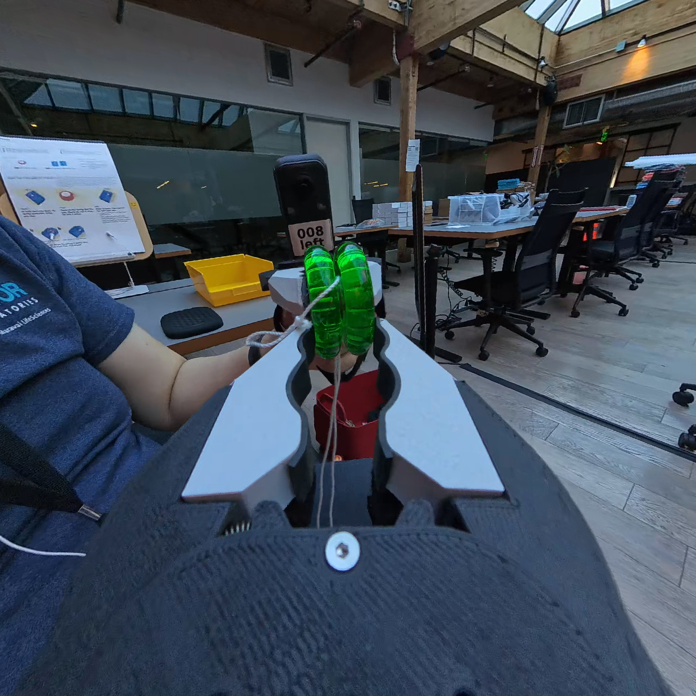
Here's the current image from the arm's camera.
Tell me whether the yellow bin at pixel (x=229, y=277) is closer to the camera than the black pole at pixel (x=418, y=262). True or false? False
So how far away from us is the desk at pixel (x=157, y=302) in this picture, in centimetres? ~94.7 cm
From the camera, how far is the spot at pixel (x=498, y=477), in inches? ~2.6 in
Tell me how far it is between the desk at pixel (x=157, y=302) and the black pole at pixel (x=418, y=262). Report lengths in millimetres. ~847 mm
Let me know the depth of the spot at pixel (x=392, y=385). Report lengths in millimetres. ~95 mm
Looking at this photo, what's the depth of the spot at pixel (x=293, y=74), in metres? ~4.473 m
